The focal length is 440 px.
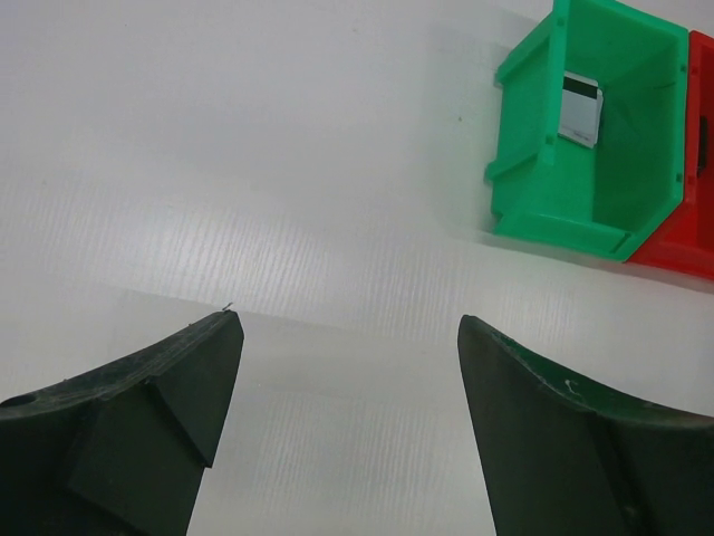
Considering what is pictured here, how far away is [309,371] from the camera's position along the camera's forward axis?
30.6 cm

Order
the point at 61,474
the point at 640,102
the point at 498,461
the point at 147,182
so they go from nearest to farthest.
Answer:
the point at 61,474 < the point at 498,461 < the point at 147,182 < the point at 640,102

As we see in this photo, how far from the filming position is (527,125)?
0.31 metres

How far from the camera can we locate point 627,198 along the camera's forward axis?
0.34 m

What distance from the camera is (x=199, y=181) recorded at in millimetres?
301

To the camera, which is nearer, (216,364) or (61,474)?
(61,474)

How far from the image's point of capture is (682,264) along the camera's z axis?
1.206 ft

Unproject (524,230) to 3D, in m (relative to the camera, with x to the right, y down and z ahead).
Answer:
(0.121, -0.031, 0.324)

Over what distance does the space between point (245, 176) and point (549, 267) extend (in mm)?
254

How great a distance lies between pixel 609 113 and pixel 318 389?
0.34m

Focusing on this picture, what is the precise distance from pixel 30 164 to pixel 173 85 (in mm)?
105

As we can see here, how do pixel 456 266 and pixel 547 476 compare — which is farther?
pixel 456 266

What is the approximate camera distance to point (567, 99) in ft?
1.23

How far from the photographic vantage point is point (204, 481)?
281 mm

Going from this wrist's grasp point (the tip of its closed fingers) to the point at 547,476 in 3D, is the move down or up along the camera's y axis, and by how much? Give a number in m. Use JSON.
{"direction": "down", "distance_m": 0.019}

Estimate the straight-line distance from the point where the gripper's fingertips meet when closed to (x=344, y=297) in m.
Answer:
0.17

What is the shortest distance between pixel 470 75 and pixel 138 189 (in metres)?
0.27

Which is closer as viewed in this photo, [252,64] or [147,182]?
[147,182]

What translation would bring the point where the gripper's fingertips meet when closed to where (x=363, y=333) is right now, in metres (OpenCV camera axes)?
(0.006, 0.028, 0.169)

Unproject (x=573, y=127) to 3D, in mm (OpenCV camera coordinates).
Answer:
(184, -125, 375)

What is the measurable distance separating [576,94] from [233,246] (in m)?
0.32

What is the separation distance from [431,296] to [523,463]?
0.820 feet

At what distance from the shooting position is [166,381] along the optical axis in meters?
0.09

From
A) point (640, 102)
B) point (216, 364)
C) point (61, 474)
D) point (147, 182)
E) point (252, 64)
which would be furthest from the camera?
point (640, 102)

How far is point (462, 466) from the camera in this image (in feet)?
1.07

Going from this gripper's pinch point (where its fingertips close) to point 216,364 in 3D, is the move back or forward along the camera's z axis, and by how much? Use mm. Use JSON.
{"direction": "back", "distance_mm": 26}

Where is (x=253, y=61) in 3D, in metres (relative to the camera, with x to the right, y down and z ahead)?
(-0.080, -0.155, 0.319)
